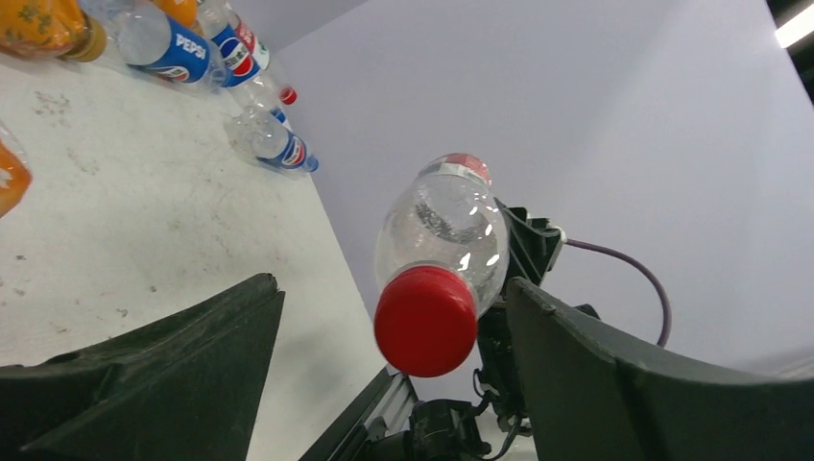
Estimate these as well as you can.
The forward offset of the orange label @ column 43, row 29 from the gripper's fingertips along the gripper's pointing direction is 208 millimeters.
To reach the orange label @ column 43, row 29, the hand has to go left.
